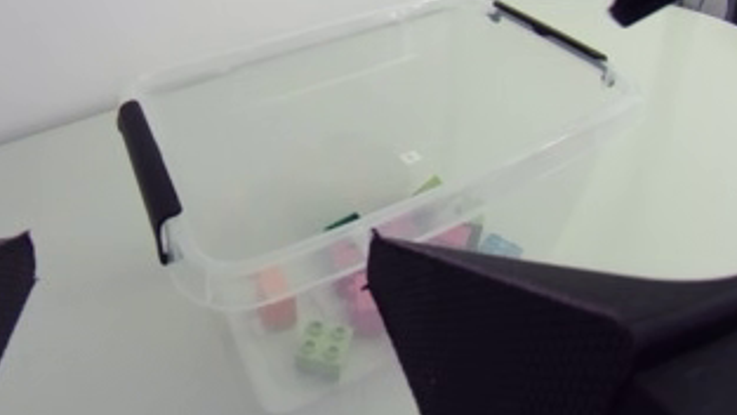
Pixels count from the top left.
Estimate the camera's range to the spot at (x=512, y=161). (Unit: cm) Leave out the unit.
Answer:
24.7
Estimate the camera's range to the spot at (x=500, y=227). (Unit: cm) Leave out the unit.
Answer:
30.7
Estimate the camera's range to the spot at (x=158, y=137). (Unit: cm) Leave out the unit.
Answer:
26.6
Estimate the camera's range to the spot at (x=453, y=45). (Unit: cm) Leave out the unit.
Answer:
41.6
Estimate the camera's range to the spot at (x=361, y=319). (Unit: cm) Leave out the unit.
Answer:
31.6
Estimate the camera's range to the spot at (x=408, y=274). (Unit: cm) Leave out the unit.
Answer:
9.9
